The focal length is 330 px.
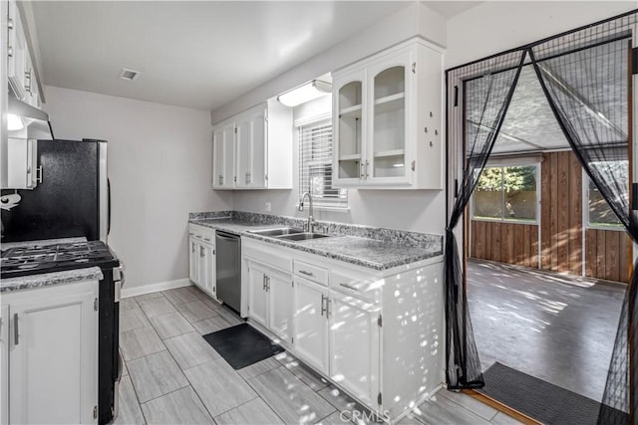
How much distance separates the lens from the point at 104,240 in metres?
3.08

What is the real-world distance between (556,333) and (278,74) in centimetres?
374

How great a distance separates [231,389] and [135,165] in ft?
10.6

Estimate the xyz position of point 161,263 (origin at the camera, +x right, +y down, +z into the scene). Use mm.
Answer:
(-2142, 693, 4484)

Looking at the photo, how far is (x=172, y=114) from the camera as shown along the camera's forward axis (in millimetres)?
4512

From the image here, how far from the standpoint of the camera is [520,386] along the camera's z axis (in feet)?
7.45

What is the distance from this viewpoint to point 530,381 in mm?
2330

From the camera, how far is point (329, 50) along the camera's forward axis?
2.71 m

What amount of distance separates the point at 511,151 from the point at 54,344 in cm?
737

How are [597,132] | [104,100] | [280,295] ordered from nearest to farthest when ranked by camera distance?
[597,132] → [280,295] → [104,100]

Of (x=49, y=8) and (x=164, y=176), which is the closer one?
(x=49, y=8)

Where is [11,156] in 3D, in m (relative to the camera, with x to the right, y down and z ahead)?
(-1.71, -0.31, 1.83)

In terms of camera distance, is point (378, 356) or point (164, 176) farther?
point (164, 176)

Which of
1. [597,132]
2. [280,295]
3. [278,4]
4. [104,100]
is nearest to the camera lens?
[597,132]

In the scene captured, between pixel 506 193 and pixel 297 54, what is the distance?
5954 mm

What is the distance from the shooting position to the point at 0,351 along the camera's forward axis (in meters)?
1.49

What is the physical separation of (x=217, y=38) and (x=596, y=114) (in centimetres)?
250

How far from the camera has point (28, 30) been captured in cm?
225

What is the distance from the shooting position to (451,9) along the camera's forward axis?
2139mm

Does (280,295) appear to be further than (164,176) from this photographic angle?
No

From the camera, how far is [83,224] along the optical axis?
9.74 feet

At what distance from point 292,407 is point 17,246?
92.2 inches

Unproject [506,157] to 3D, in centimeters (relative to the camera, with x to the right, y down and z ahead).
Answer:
(396, -115, 692)
